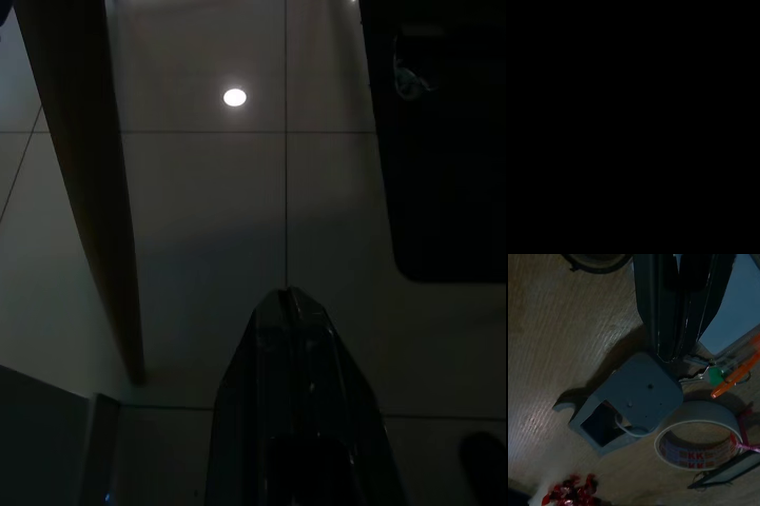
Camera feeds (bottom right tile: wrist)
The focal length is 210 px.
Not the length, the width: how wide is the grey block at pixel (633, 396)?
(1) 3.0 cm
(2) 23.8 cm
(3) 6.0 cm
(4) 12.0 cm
3
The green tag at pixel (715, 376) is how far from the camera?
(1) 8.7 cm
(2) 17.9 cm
2
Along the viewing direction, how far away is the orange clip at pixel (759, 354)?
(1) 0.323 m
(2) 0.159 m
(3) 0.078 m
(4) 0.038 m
2
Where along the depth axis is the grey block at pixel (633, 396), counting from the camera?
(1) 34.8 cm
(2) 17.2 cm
2
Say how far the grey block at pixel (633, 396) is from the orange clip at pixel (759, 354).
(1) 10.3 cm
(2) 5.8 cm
1
